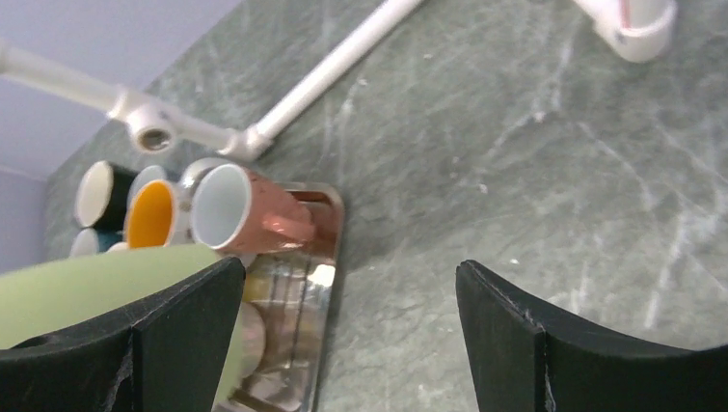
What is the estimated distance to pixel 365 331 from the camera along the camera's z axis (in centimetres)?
39.6

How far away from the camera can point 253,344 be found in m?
0.438

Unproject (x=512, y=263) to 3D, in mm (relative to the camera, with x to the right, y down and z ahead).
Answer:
(120, 47, 336)

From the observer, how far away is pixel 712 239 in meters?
0.271

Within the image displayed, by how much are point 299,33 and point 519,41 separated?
0.285 m

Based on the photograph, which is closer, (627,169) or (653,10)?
(653,10)

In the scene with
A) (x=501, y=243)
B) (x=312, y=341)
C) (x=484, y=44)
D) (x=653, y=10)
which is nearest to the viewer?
(x=653, y=10)

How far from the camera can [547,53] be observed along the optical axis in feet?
1.173

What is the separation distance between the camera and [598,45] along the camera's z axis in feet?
1.102

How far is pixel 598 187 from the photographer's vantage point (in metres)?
0.314

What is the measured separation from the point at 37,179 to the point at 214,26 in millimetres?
576

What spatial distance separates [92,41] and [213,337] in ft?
2.259

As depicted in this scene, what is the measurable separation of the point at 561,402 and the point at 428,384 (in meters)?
0.308

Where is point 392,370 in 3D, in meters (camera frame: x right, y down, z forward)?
(0.026, 0.148, 0.373)

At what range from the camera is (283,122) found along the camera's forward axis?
49.4cm

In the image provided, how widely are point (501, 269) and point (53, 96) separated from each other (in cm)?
77.2

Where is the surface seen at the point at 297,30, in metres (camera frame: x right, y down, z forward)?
(-0.085, -0.225, 0.540)

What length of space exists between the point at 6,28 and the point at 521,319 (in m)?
0.772

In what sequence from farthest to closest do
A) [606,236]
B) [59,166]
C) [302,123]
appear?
[59,166] → [302,123] → [606,236]

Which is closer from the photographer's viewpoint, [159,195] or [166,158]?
[159,195]

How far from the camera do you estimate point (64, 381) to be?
0.061 m

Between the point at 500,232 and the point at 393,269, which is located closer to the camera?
the point at 500,232

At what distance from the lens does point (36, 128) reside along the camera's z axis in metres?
0.764
